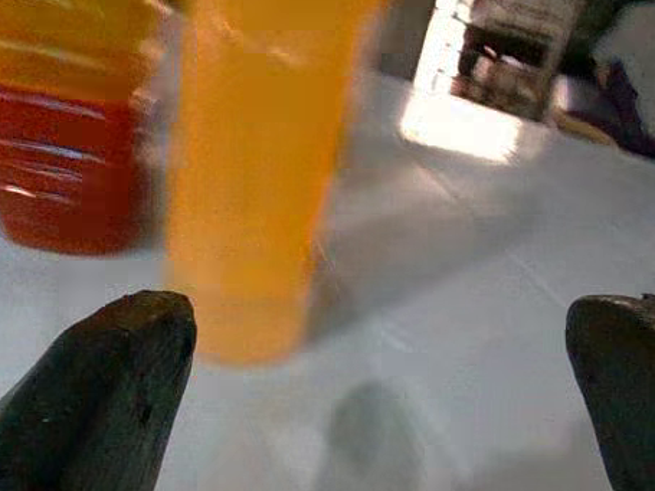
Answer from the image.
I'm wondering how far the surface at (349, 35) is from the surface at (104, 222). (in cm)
around 11.0 cm
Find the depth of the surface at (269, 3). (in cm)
around 13.4 cm
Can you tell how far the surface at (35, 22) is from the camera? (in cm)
around 17.0 cm
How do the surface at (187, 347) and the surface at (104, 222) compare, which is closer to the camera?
the surface at (187, 347)
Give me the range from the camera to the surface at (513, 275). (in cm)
around 29.6 cm
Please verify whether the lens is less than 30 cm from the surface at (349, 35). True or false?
true
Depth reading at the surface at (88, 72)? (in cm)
around 17.7 cm
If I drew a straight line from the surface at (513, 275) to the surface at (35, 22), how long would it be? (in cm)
around 23.2 cm
